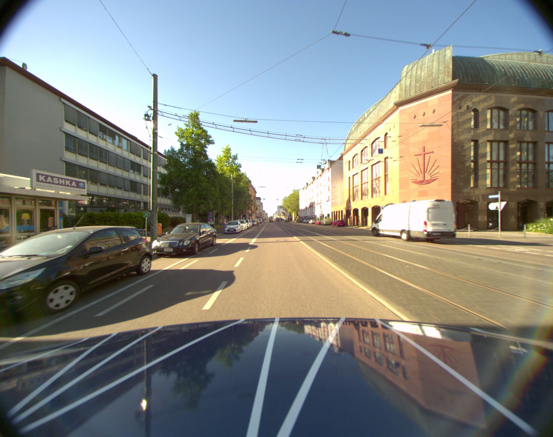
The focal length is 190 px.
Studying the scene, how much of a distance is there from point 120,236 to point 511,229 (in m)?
35.3

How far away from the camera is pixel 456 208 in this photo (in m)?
10.7

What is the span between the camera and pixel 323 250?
947 centimetres

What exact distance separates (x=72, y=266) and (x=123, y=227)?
16.9 m

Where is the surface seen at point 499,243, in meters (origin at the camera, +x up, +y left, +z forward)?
(-1.54, -15.23, 13.31)

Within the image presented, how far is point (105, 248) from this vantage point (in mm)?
4521

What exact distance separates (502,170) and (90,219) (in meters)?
43.5

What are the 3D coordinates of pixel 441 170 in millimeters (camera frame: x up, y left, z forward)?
(5644, -18505, 21943)

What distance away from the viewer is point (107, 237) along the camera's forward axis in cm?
470

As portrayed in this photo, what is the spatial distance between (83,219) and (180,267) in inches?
663

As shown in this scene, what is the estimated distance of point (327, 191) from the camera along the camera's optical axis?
56259 millimetres

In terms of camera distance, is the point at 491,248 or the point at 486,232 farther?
the point at 486,232

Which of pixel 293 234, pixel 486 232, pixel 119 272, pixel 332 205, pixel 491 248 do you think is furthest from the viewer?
pixel 332 205

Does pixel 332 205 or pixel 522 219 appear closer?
pixel 522 219

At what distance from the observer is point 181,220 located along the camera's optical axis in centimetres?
2964

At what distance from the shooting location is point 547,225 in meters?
18.3

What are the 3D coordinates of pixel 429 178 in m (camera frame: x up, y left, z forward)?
(4.95, -17.73, 22.67)

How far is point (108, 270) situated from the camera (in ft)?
14.5

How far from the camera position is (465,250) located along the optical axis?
10017 mm

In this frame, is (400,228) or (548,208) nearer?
(400,228)

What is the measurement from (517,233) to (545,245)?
424 inches

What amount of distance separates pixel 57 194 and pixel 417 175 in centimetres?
3283

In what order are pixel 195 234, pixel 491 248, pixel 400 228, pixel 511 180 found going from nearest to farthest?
1. pixel 195 234
2. pixel 491 248
3. pixel 400 228
4. pixel 511 180
